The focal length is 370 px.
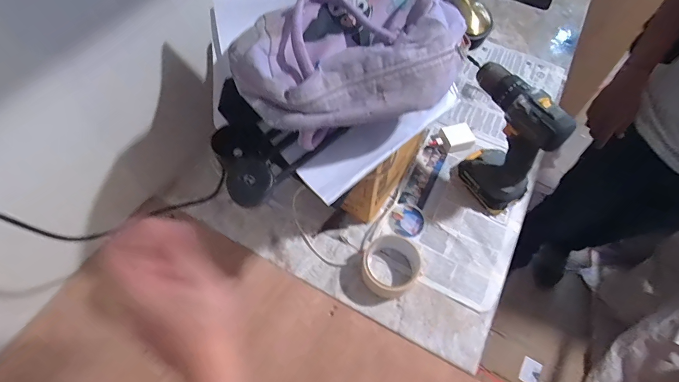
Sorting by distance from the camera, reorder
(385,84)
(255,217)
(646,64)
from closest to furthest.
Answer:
(385,84), (255,217), (646,64)

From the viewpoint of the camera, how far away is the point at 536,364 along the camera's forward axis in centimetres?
132.4

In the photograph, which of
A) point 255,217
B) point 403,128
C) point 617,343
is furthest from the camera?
point 617,343

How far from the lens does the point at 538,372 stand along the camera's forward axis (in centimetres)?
130.4

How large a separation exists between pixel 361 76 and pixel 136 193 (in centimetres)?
43.5

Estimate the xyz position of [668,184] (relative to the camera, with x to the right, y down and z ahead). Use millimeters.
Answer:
(783, -16, 846)

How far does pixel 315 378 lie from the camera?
1.687ft

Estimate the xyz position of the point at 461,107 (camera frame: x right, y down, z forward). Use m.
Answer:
(0.259, -0.177, 0.762)

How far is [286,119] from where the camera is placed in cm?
36.3

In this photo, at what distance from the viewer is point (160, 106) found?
0.57m

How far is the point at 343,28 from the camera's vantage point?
415 mm

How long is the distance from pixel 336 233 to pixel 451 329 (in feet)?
0.76

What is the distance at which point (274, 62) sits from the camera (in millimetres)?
387

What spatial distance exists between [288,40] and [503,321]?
1396 millimetres

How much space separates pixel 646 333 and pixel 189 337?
132.5 cm

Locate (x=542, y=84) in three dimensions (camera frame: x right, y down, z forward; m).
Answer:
(0.457, -0.241, 0.806)

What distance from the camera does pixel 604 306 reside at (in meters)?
1.39

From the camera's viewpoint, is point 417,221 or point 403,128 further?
point 417,221

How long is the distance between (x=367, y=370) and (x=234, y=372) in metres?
0.25

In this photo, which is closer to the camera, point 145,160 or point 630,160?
point 145,160

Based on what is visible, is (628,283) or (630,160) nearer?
(630,160)

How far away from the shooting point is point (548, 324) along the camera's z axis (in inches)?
55.42

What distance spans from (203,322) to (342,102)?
0.771ft
